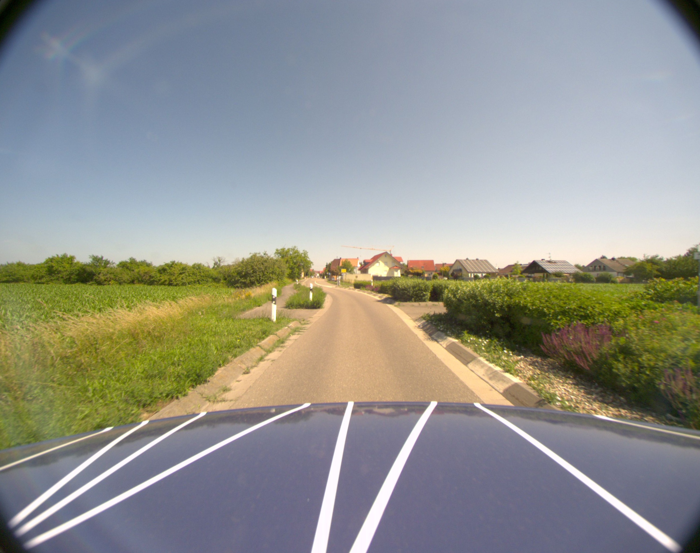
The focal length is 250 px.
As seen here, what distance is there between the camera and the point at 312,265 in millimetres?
69087

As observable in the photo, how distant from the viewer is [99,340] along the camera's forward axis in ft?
15.8

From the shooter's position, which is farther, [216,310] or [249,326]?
[216,310]

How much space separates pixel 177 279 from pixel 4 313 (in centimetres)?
4033

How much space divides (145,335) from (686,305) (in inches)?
814

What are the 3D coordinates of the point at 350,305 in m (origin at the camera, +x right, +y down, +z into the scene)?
(-0.06, 1.52, 14.24)

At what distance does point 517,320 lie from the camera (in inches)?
195

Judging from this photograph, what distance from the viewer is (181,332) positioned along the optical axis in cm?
641

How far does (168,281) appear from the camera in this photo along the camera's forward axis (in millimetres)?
48024

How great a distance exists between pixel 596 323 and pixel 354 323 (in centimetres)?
624

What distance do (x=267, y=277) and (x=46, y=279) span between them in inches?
2063

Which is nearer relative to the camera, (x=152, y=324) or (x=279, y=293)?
(x=152, y=324)

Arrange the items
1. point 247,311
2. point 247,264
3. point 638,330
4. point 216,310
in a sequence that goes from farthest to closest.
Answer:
point 247,264 > point 247,311 > point 216,310 > point 638,330

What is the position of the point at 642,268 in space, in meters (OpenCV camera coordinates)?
(76.18, -2.70, 64.25)

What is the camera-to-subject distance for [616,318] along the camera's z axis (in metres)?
4.20

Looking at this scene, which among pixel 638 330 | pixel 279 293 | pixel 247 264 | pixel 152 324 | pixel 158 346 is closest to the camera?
pixel 638 330

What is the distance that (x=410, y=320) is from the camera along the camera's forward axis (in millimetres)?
9159

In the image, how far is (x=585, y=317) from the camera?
413 centimetres

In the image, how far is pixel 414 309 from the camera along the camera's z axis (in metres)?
12.2

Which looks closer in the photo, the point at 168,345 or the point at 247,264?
the point at 168,345

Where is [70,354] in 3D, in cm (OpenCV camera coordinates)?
(-495, 132, 432)

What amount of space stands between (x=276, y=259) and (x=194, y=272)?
53.4 ft

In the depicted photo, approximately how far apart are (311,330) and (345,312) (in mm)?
3914
